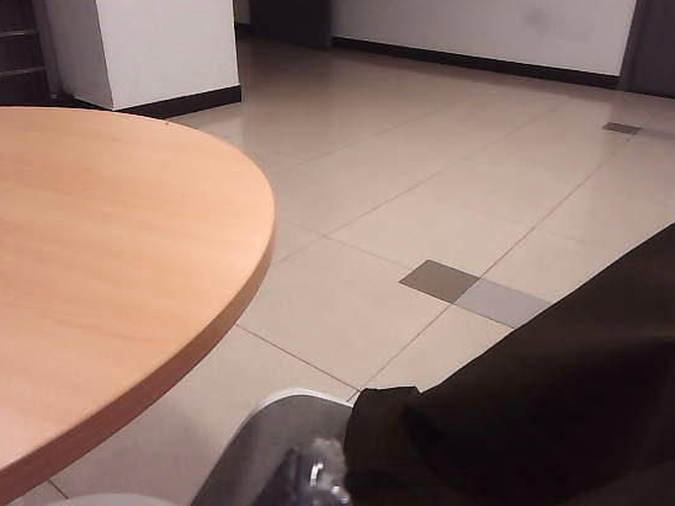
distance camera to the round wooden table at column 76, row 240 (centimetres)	49.4
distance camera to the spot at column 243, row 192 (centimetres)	59.3
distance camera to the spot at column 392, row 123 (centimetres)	362.4
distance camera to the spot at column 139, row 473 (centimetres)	123.2
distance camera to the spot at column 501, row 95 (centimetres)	433.2
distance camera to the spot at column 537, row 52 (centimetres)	469.9
